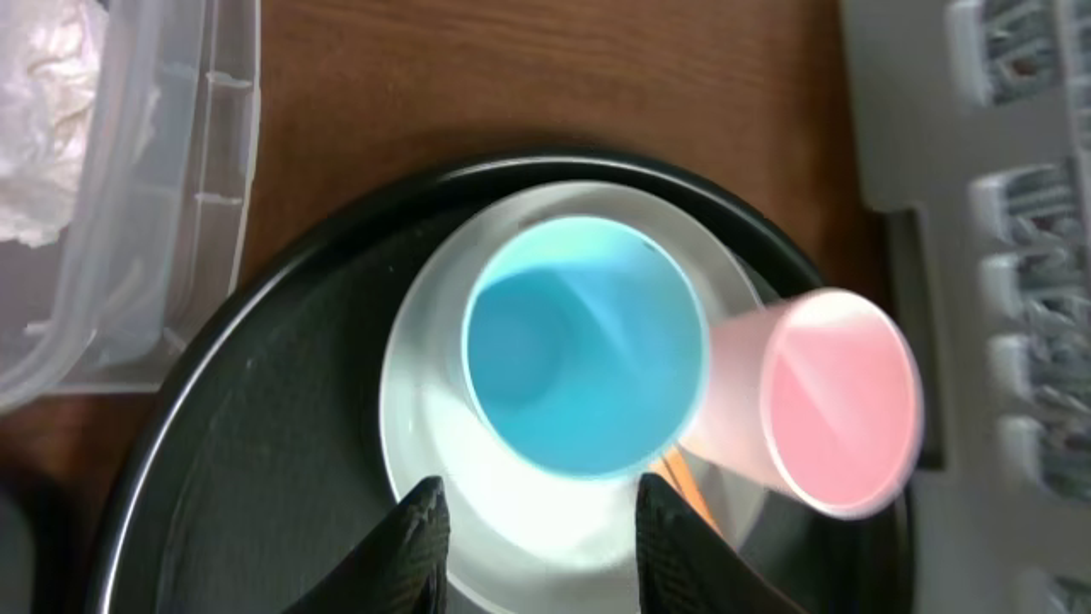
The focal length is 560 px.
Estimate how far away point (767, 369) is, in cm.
18.1
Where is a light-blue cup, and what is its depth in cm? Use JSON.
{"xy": [585, 330], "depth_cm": 24.9}
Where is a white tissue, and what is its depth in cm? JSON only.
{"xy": [46, 120], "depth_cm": 16.0}
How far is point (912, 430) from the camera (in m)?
0.206
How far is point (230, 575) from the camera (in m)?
0.199
